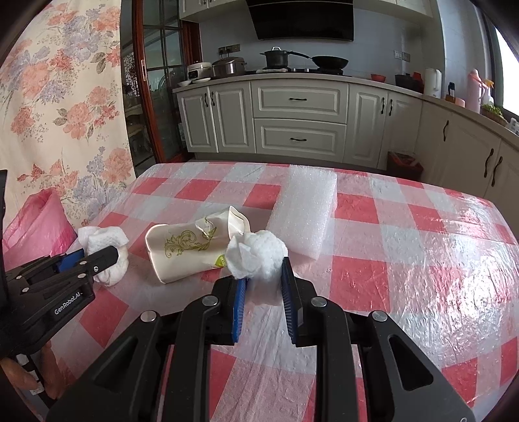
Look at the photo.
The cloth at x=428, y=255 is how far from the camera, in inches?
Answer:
6.4 inches
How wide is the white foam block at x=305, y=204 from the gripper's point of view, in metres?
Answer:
0.052 metres
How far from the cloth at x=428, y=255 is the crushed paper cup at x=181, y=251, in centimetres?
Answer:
26.1 centimetres
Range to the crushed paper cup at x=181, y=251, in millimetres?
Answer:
171 millimetres
